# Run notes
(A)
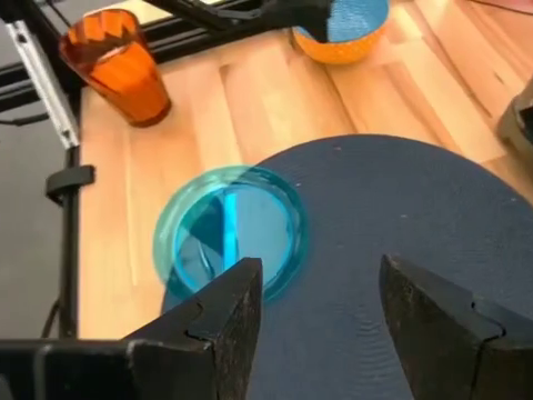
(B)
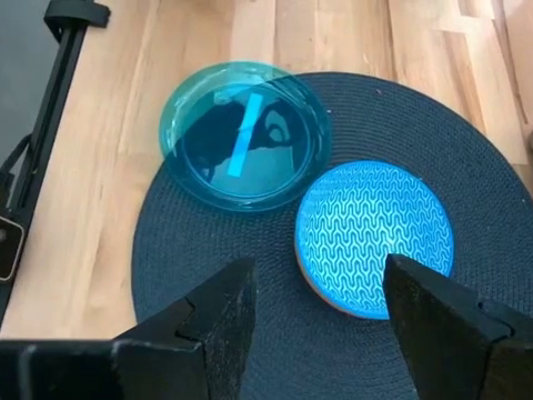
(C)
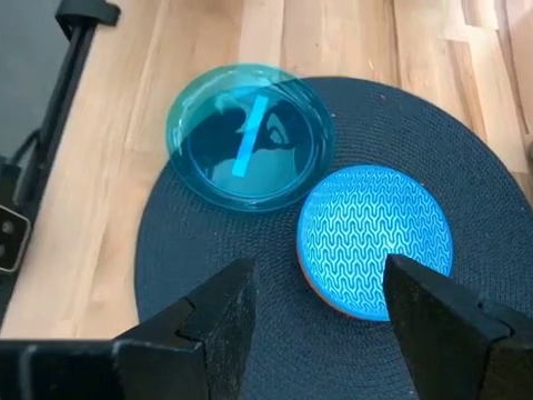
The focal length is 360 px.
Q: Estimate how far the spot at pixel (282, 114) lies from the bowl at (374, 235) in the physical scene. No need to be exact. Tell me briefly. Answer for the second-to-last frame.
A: Around 6 inches.
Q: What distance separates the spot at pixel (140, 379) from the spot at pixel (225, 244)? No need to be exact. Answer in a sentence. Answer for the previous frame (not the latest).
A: My estimate is 11 inches.
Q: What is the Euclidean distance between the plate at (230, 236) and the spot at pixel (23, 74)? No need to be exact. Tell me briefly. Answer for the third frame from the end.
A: About 16 inches.
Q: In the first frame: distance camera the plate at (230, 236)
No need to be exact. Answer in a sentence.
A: Its depth is about 15 inches.
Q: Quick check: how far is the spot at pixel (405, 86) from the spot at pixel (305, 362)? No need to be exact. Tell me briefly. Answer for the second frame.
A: About 12 inches apart.
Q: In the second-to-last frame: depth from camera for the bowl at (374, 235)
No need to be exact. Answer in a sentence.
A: I'd estimate 10 inches.
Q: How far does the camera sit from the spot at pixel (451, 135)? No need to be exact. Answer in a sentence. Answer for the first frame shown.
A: The depth is 15 inches.
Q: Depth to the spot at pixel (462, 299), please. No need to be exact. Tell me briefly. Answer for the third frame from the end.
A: 3 inches, roughly.
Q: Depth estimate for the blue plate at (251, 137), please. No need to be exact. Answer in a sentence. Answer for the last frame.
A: It's 14 inches away.
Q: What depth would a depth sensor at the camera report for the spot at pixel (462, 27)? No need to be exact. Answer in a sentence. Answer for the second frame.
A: I'd estimate 17 inches.
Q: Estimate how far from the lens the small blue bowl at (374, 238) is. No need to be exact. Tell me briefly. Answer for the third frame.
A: 10 inches.
